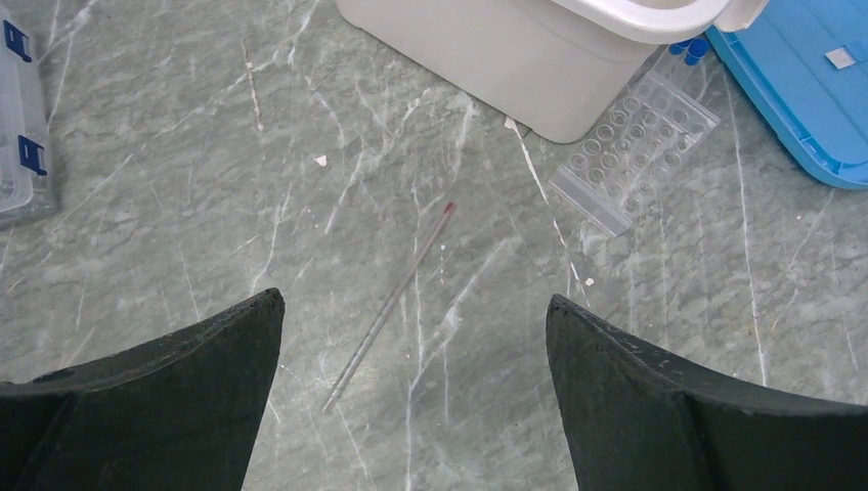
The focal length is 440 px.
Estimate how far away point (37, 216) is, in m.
0.383
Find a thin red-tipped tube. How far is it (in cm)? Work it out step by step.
Pixel: (342, 383)
Edge pixels: (323, 413), (454, 204)
Span in the image = sqrt((454 - 323)^2 + (413 - 204)^2) = 247 px
Physical span: about 20.2 cm
Depth = focal length * physical span / span in the image = 440 * 20.2 / 247 = 36.0 cm
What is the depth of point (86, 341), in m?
0.359
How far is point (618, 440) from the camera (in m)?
0.090
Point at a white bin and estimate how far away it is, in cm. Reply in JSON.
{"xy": [544, 55], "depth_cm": 30.5}
